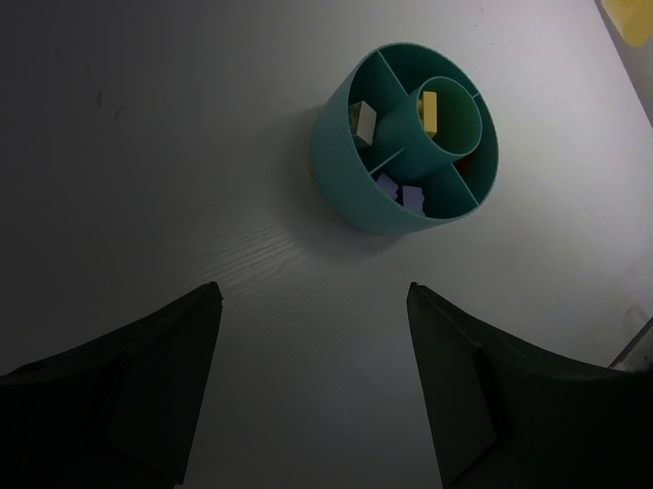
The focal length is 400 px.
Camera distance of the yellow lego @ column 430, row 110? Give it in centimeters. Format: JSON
{"result_cm": 28.5}
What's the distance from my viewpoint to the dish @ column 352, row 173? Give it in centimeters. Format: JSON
{"result_cm": 29.6}
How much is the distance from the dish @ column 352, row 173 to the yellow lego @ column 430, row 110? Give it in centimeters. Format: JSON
{"result_cm": 7.1}
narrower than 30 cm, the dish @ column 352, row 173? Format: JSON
{"result": true}
